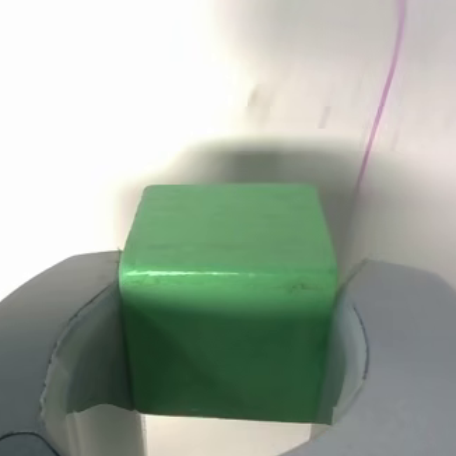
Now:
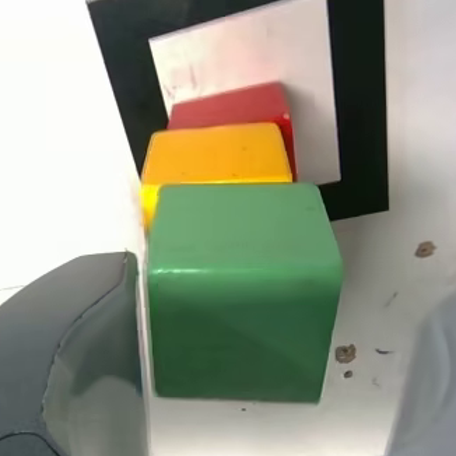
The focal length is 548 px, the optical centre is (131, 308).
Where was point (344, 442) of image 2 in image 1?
out of view
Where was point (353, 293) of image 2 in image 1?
out of view
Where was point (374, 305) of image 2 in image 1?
out of view
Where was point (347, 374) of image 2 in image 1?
out of view
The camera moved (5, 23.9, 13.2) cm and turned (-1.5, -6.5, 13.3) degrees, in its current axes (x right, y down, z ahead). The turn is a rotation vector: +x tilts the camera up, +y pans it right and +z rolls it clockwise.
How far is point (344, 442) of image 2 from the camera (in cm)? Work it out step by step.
Same point in image 1: out of view, so can't triangulate
Depth by eye ≈ 31.2 cm
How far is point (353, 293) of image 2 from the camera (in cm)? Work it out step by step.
Same point in image 1: out of view, so can't triangulate
Depth by eye ≈ 24.9 cm
